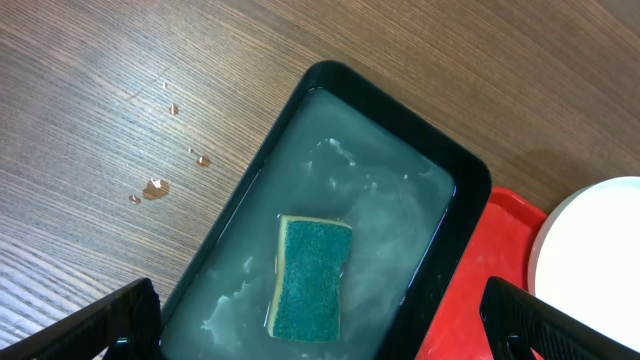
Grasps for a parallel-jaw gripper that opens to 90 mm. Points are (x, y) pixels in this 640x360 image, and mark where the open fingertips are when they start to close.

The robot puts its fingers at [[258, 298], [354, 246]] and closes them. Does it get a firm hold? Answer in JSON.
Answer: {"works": true}

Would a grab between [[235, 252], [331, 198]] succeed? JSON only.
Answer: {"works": false, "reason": "slips"}

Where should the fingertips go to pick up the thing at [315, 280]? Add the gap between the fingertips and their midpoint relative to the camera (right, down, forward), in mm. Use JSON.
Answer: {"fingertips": [[262, 270], [345, 277]], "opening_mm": 71, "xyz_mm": [-13, 77, 268]}

